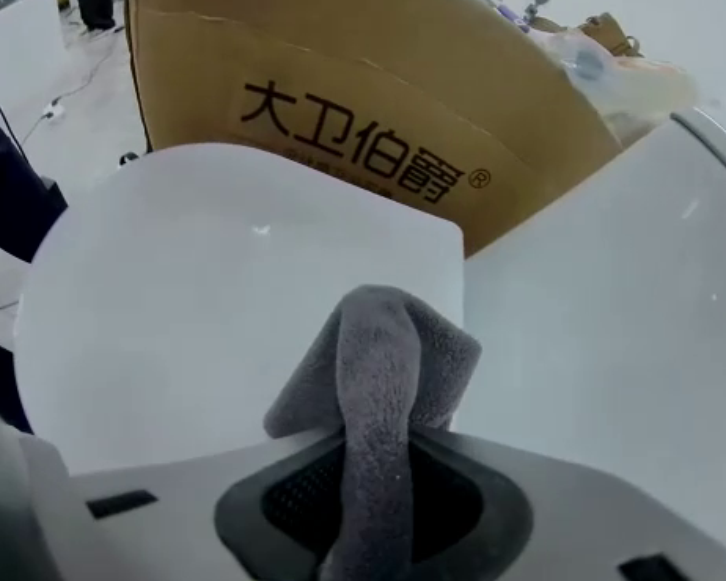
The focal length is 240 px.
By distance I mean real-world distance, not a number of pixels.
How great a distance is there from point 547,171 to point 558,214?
16.7 cm

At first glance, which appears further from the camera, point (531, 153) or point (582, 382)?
point (531, 153)

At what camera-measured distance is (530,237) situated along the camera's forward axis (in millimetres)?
207

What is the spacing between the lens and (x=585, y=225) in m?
0.150

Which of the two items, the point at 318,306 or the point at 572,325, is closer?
the point at 572,325

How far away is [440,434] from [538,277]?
178 millimetres

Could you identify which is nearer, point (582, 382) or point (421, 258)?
point (582, 382)

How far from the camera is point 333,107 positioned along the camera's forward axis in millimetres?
268

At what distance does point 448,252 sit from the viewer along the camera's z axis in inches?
10.16

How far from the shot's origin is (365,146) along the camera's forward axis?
31.0 centimetres

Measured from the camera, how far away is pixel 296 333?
0.634 ft

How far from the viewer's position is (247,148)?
0.759 feet

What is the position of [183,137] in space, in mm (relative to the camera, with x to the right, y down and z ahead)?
(-304, -263, 315)

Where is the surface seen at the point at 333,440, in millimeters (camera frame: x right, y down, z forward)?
(-12, 58, 82)

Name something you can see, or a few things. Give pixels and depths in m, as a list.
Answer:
- grey cloth (381, 360): 0.095 m

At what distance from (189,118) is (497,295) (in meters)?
0.502

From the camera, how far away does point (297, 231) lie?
0.734ft

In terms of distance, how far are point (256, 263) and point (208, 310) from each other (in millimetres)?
58
